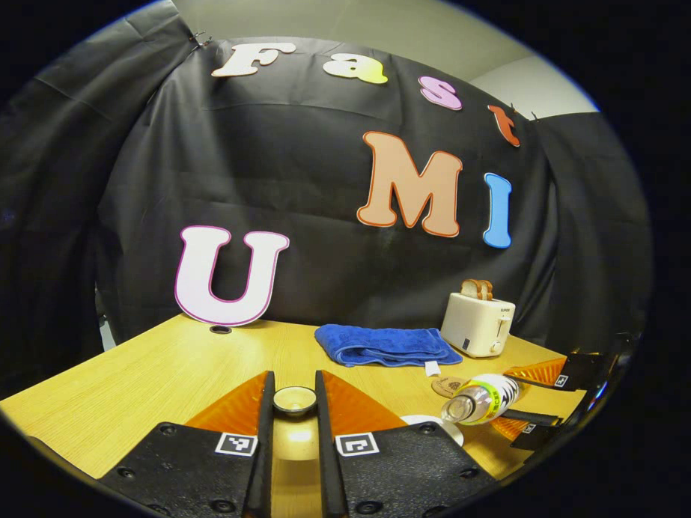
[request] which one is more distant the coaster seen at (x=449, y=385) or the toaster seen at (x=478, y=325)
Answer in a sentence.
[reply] Of the coaster seen at (x=449, y=385) and the toaster seen at (x=478, y=325), the camera is farther from the toaster.
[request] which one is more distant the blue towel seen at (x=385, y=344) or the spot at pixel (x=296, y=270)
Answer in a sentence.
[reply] Of the blue towel seen at (x=385, y=344) and the spot at pixel (x=296, y=270), the camera is farther from the spot at pixel (x=296, y=270).
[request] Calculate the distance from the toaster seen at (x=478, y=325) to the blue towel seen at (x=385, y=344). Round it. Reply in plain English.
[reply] Straight-line distance, the toaster seen at (x=478, y=325) to the blue towel seen at (x=385, y=344): 24 cm.
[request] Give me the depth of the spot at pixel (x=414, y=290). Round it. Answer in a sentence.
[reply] The spot at pixel (x=414, y=290) has a depth from the camera of 69 cm.
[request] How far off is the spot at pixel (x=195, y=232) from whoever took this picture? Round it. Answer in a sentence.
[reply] From where the picture was taken, the spot at pixel (x=195, y=232) is about 57 cm away.
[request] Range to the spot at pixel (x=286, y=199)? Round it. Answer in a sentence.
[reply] In this image, the depth of the spot at pixel (x=286, y=199) is roughly 62 cm.
